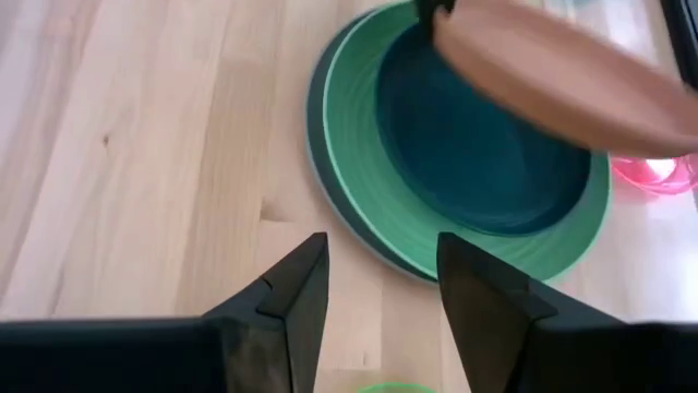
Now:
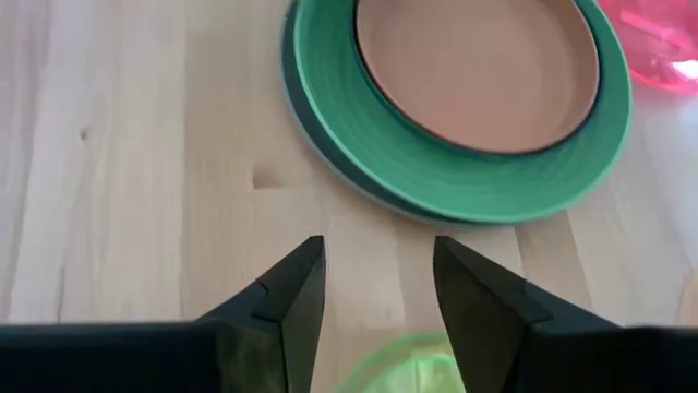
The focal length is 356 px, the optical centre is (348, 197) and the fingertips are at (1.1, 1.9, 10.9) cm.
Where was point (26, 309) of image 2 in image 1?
[20, 305]
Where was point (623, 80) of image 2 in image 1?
[606, 177]
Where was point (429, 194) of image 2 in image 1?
[415, 252]
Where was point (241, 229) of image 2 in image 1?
[242, 256]
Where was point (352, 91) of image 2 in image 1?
[367, 146]
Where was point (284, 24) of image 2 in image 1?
[313, 72]
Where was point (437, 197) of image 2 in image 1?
[423, 255]
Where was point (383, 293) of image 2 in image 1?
[364, 341]
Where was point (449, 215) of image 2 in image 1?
[430, 275]
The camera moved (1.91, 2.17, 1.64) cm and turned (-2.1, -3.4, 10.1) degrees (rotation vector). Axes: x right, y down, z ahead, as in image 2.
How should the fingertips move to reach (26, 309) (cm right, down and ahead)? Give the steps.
In image 1: (20, 305)
Lens distortion: small
Corrected for the turn = (20, 305) rotated by (2.1, 3.4, -10.1) degrees = (82, 337)
Disparity in x = 82 - 26 = 56 px
Pixels from centre = 82 - 348 = -266 px
Depth = (focal length * move right - pixels from centre * move ahead) / disparity = (356 * 1.91 - (-266) * 1.64) / 56 = (679.96 - (-436.24)) / 56 = 1116.2 / 56 = 19.9 cm
Right of the camera: about -18.2 cm
Down from the camera: about 6.4 cm
From the fingertips = (right, down, depth) - fingertips = (-18.2, 6.4, 19.9) - (1.1, 1.9, 10.9) = (-19.3, 4.5, 9.0) cm
Would closing now pinch that exact spot? no
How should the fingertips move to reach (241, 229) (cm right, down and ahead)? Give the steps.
In image 1: (242, 256)
Lens distortion: small
Corrected for the turn = (242, 256) rotated by (2.1, 3.4, -10.1) degrees = (276, 257)
Disparity in x = 276 - 241 = 35 px
Pixels from centre = 276 - 348 = -72 px
Depth = (focal length * move right - pixels from centre * move ahead) / disparity = (356 * 1.91 - (-72) * 1.64) / 35 = (679.96 - (-118.08)) / 35 = 798.04 / 35 = 22.8 cm
Right of the camera = (x - centre x) * depth / focal length = (241 - 348) * 22.8 / 356 = -6.9 cm
Down from the camera = (y - centre y) * depth / focal length = (229 - 197) * 22.8 / 356 = 2.0 cm
From the fingertips = (right, down, depth) - fingertips = (-6.9, 2.0, 22.8) - (1.1, 1.9, 10.9) = (-8.0, 0.1, 11.9) cm
Would closing now pinch that exact spot? no
